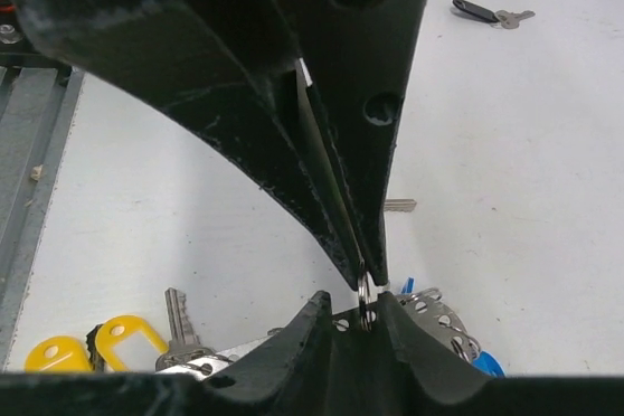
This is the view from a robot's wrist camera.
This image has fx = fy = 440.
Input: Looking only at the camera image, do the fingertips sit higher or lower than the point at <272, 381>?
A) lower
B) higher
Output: B
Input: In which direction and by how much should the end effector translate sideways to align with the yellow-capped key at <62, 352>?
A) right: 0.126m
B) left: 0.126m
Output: B
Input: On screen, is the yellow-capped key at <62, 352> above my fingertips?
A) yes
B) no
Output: B
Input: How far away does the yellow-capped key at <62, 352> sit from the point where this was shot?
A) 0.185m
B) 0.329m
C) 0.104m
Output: A
